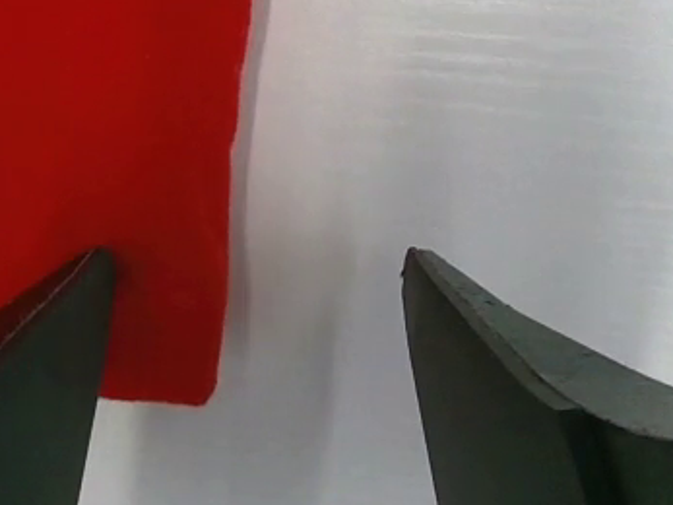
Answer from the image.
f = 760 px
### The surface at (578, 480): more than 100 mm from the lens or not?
Nope.

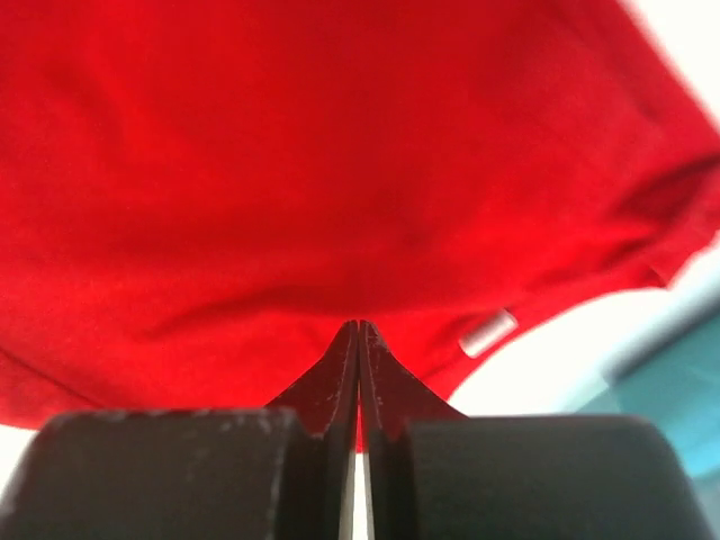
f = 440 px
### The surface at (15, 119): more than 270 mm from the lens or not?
Nope.

